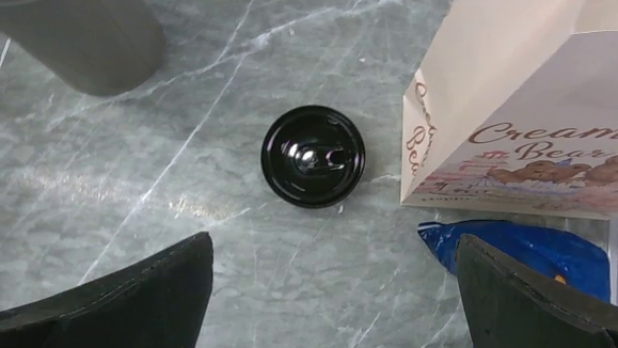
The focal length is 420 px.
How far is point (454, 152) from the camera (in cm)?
25.3
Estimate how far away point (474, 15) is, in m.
0.241
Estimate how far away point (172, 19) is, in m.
0.413
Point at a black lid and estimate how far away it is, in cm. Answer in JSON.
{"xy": [314, 148], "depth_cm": 37.9}
